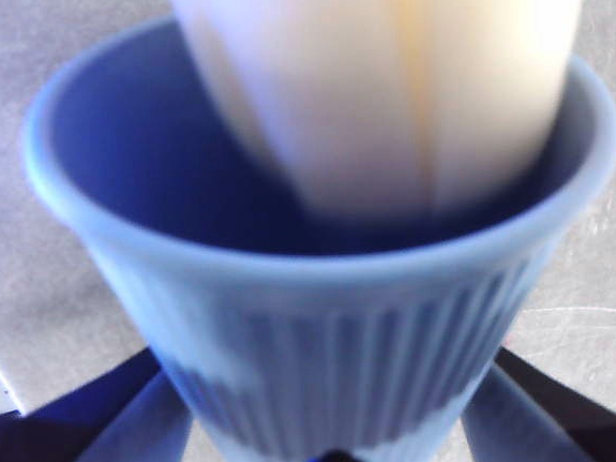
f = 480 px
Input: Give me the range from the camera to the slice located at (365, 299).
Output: No slice in view, so I can't say.
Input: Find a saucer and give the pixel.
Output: I don't see any saucer in this image.
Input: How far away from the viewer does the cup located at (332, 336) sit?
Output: It's roughly 53 mm from the lens.
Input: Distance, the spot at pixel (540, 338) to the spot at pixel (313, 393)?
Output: Somewhere around 333 mm.
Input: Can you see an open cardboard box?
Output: no
